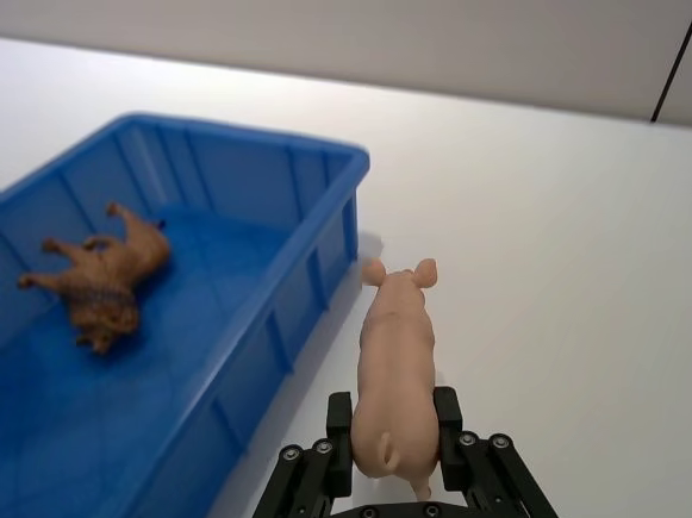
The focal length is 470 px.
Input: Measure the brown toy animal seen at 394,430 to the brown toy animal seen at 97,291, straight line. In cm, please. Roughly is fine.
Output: 20 cm
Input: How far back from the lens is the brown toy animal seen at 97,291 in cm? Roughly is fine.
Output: 25 cm
